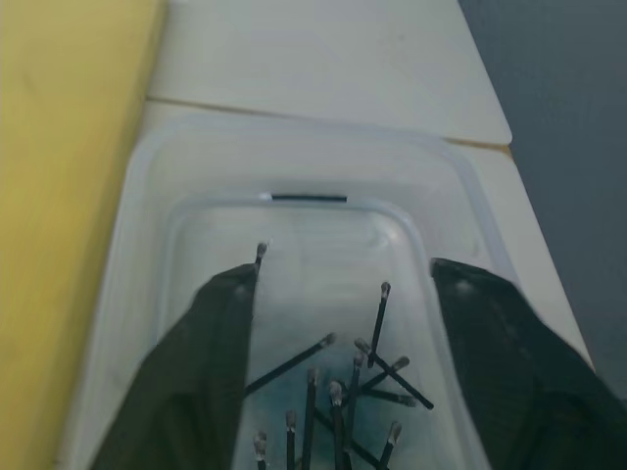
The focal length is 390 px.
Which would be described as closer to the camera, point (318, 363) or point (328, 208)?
point (318, 363)

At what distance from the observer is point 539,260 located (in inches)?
9.21

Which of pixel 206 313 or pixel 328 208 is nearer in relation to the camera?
pixel 206 313

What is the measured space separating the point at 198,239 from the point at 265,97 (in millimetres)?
121

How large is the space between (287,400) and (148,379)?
99 mm

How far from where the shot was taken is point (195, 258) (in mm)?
169

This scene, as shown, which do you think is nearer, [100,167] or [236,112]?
[100,167]

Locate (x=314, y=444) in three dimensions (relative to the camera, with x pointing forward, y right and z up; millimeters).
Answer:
(144, 0, -79)

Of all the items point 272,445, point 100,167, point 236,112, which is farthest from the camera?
point 236,112

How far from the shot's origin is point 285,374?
0.506 feet

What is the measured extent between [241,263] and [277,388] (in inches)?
2.19

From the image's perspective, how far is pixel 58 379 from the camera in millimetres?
136

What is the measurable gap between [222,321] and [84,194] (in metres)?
0.134

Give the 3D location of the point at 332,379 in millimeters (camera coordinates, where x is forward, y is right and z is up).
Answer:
(159, 8, -61)

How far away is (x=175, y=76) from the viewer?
0.778ft

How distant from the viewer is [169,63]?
241 millimetres

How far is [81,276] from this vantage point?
0.504ft

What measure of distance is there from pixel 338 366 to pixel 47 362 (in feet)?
0.359

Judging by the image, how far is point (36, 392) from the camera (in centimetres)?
13.1

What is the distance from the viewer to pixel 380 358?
0.169m

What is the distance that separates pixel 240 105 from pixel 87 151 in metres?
0.095

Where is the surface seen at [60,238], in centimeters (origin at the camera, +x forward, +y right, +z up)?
(15.8, -10.6, -0.2)

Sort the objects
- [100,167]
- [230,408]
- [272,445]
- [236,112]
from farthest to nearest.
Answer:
1. [236,112]
2. [100,167]
3. [272,445]
4. [230,408]
